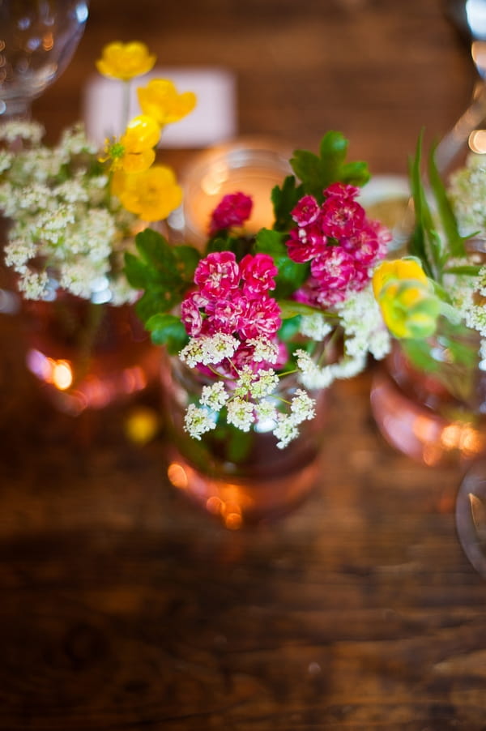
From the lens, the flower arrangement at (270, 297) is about 368 millimetres away.
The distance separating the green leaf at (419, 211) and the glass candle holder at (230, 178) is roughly 172 millimetres.
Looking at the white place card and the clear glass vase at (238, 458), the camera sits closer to the clear glass vase.
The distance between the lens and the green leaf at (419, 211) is 389 millimetres.
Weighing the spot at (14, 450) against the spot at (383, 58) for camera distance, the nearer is the spot at (14, 450).
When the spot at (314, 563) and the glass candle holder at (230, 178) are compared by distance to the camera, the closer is the spot at (314, 563).
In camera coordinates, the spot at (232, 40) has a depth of 607 millimetres.
